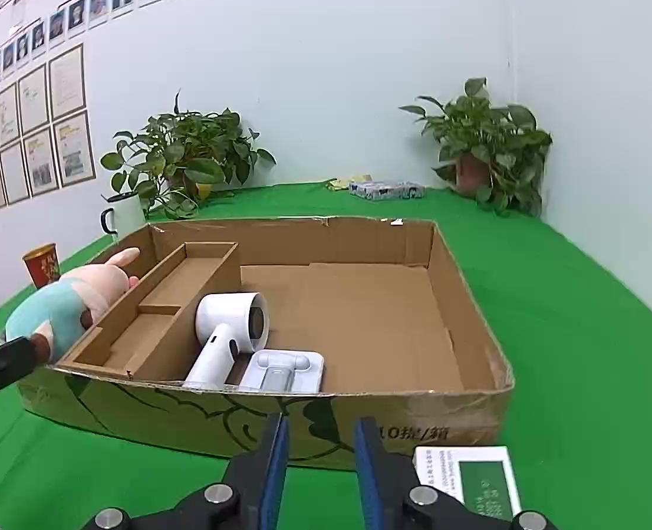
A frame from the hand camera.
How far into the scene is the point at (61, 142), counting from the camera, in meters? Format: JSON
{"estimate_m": 1.251}
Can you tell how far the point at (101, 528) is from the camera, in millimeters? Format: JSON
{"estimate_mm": 50}
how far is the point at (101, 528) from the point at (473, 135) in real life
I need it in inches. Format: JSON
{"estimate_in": 42.3}
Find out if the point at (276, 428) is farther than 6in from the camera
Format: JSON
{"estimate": false}
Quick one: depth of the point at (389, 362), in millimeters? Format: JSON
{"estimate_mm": 320}
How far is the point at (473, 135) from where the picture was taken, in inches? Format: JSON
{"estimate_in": 36.2}
